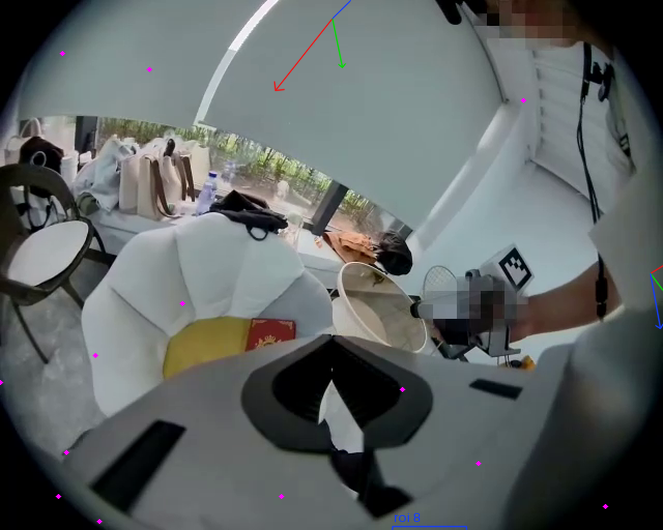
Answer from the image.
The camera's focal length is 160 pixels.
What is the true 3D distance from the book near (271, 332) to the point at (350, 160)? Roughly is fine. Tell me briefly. It comes to 0.91 metres.
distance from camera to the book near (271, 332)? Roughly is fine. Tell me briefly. 0.52 metres or so.
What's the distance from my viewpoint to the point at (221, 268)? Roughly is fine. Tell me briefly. The point at (221, 268) sits about 0.46 metres away.
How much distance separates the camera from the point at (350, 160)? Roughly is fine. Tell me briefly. About 0.77 metres.
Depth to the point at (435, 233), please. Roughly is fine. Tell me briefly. 1.28 metres.
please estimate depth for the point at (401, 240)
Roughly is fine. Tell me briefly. Maybe 1.19 metres.
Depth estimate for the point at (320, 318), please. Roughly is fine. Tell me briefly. I'd estimate 0.63 metres.
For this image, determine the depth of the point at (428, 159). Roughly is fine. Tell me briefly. Maybe 0.91 metres.
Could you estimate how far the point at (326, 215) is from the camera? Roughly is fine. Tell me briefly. The camera is 1.01 metres from the point at (326, 215).
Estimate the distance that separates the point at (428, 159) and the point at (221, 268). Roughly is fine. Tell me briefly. I'd say 1.38 metres.
